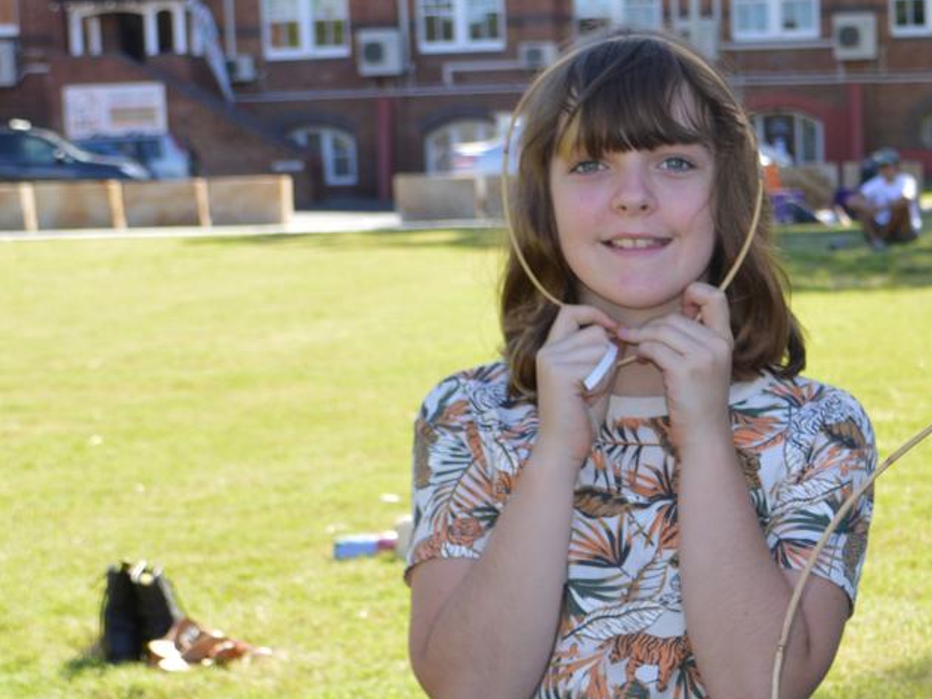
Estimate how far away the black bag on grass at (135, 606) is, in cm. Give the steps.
Edge pixels: (140, 562), (140, 662)
Actual size ~ 28.9 cm
Size in pixels = 662 - 562 = 100 px
Focal length ~ 1830 px
Depth = focal length * actual size / size in pixels = 1830 * 28.9 / 100 = 528.9 cm
